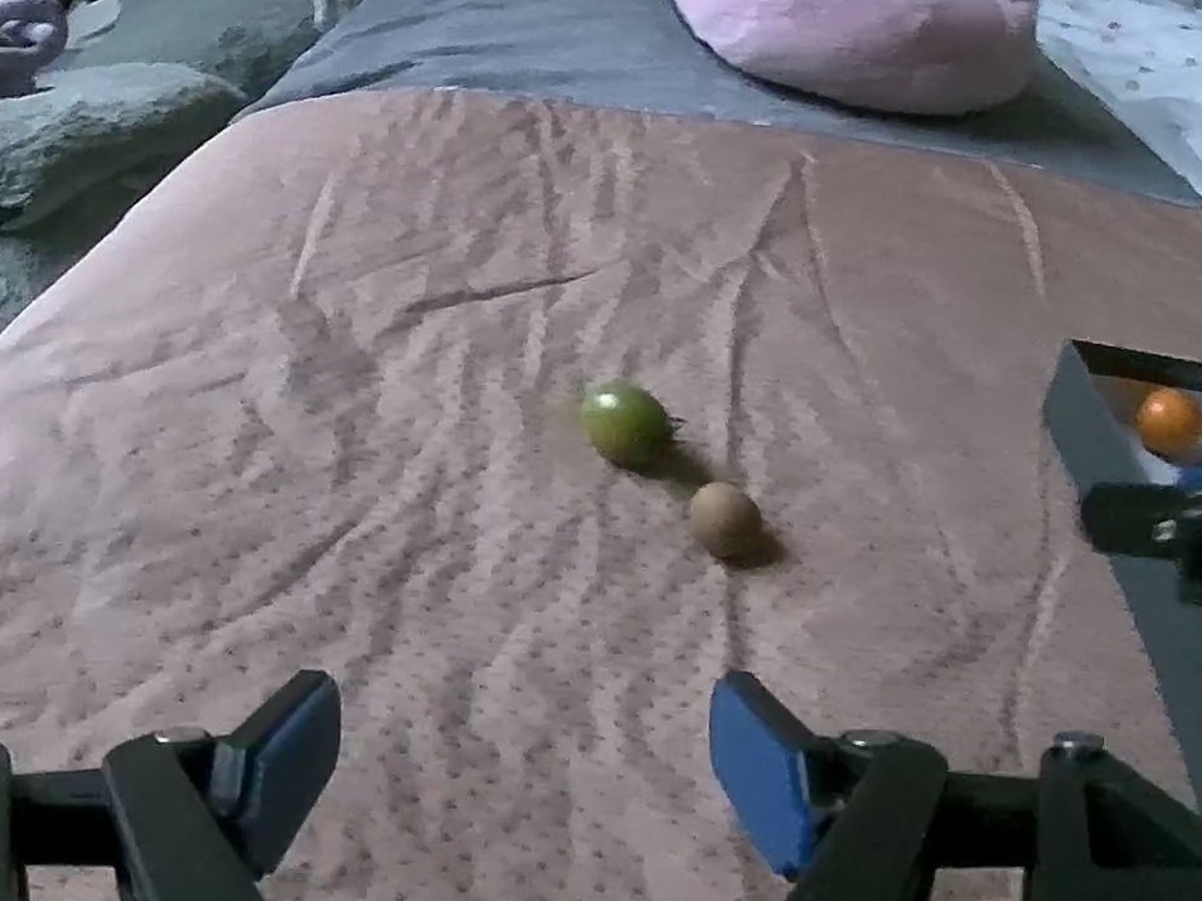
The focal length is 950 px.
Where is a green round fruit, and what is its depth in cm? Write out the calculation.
Location: (629, 429)
Opposite edges: (590, 389), (661, 459)
Size in pixels = √((661 − 590)² + (459 − 389)²) = 100 px
Actual size ≈ 3.8 cm
Depth = focal length × actual size ÷ size in pixels = 950 × 3.8 ÷ 100 = 36.1 cm
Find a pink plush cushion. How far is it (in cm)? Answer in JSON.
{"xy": [881, 25], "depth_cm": 61.7}
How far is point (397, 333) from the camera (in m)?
0.409
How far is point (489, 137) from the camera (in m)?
0.555
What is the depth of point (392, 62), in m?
0.676
